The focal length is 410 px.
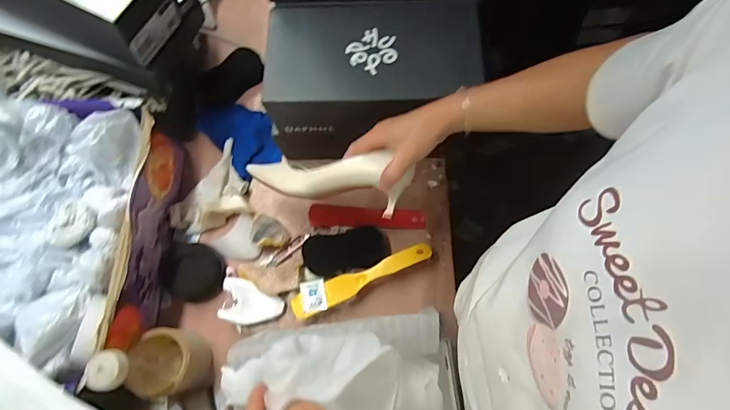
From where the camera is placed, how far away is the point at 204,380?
23.51 inches

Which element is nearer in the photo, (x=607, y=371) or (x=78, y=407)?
(x=607, y=371)

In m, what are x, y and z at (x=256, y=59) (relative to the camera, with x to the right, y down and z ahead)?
(-0.201, -0.268, 0.763)

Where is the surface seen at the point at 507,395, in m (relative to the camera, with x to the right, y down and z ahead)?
(0.126, 0.169, 0.356)

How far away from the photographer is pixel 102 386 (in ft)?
1.446

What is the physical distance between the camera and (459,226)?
1.311 meters

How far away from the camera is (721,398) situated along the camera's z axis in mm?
181

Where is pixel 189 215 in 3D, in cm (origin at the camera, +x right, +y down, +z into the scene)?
(-29.1, 1.8, 67.6)

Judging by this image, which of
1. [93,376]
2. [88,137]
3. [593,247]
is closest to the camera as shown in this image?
[593,247]

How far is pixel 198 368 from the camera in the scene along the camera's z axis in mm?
593

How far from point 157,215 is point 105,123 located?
147 millimetres

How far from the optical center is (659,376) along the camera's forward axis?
8.22 inches

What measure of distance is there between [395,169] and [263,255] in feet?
0.991

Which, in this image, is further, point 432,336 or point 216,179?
point 216,179

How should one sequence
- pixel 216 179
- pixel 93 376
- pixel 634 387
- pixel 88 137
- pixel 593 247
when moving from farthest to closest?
pixel 216 179 → pixel 88 137 → pixel 93 376 → pixel 593 247 → pixel 634 387

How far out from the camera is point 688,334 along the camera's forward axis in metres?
0.203

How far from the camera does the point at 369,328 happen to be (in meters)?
0.527

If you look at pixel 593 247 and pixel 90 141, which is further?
pixel 90 141

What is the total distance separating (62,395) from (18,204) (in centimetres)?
27.2

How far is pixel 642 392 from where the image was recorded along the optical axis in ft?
0.704

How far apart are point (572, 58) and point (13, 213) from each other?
0.722 meters

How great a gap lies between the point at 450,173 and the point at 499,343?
1056 millimetres
